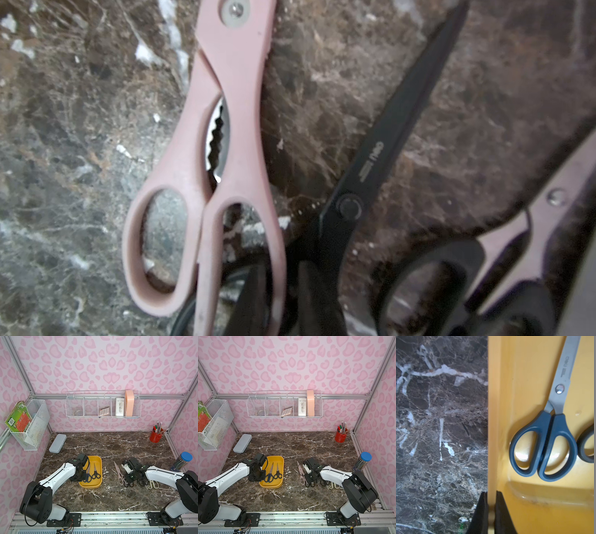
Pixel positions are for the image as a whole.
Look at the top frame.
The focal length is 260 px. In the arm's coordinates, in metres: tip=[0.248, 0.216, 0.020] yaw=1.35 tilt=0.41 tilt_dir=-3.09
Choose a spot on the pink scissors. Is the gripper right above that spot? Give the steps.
Pink scissors: at (231, 78)
Going straight down, the gripper lands at: (279, 280)
Gap right in the image ~ -0.018 m
Gap up in the image ~ 0.069 m
Image right, in the arm's axes = (cos(yaw), sin(yaw)) = (cos(1.35), sin(1.35)) = (0.219, 0.976)
Image up, in the arm's axes = (-sin(yaw), cos(yaw)) = (-0.976, 0.219)
Move = gap right * image right + gap up * image up = -0.018 * (0.219, 0.976) + 0.069 * (-0.976, 0.219) = (-0.071, -0.002) m
Target = tip + move = (0.248, 0.216) + (-0.071, -0.002) = (0.177, 0.214) m
Distance to move = sqrt((-0.071)**2 + (-0.002)**2) = 0.071 m
Lined up (within 0.02 m)? 0.071 >= 0.02, so no
